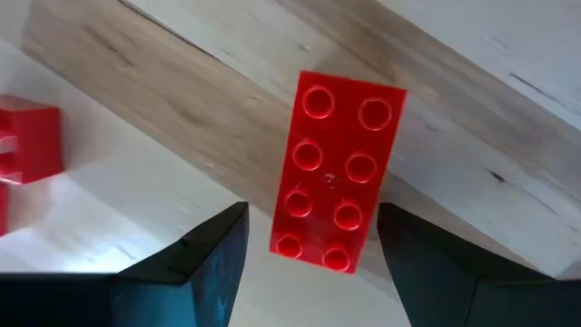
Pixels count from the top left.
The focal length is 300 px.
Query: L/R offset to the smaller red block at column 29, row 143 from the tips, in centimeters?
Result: Roughly 12.2 centimeters left.
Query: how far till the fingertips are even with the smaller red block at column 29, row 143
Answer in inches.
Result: 0.9 inches.
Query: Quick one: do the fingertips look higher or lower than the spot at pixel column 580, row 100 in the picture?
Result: In the picture, the fingertips appear lower than the spot at pixel column 580, row 100.
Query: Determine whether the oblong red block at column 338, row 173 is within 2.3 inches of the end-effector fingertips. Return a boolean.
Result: true
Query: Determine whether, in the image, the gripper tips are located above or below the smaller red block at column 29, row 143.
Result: The gripper tips appear below the smaller red block at column 29, row 143 in the image.
